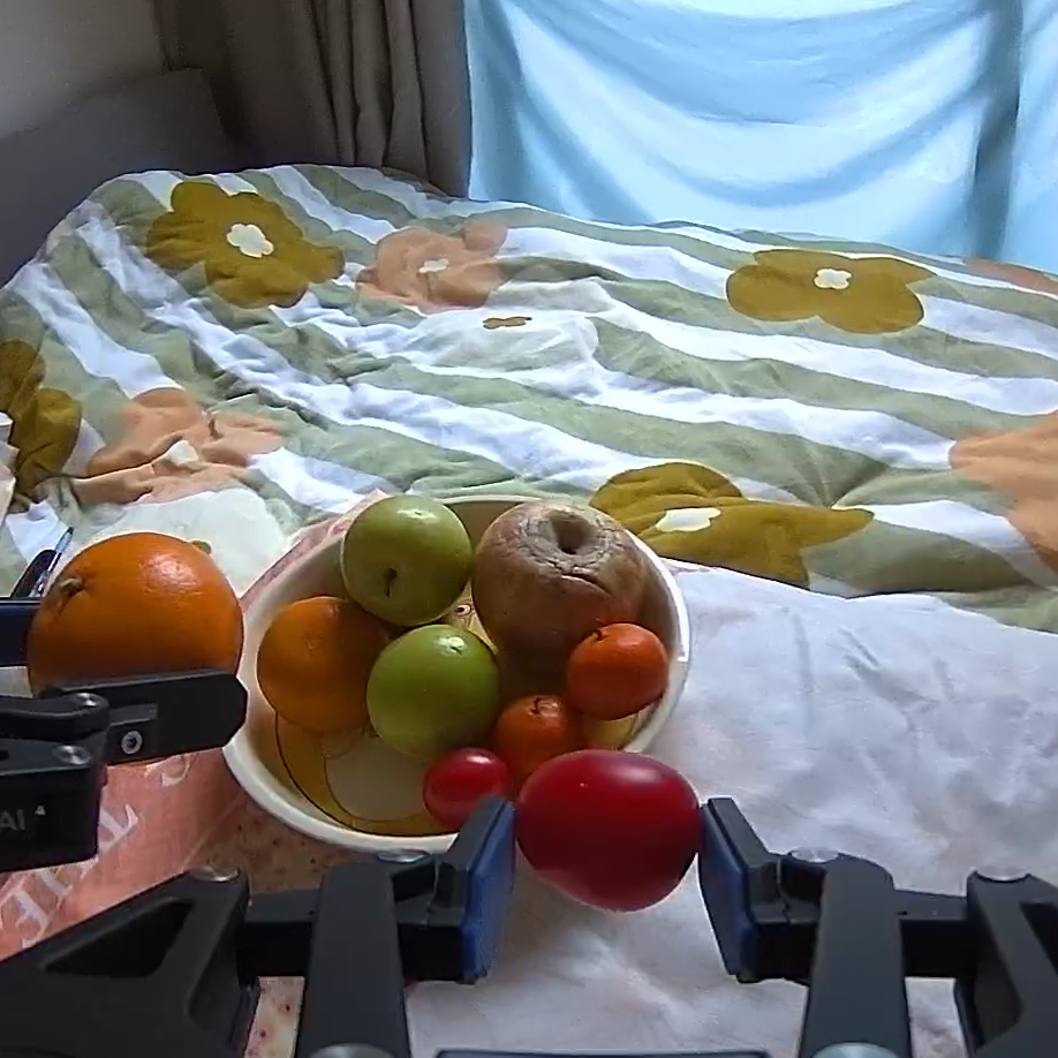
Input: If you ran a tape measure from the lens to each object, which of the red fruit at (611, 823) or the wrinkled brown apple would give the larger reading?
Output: The wrinkled brown apple
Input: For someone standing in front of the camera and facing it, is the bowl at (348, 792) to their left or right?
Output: Right
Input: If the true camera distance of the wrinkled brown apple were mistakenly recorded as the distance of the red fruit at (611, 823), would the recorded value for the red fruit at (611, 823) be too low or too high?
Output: Too high
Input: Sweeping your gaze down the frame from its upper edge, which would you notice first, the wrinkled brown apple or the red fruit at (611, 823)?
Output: The wrinkled brown apple
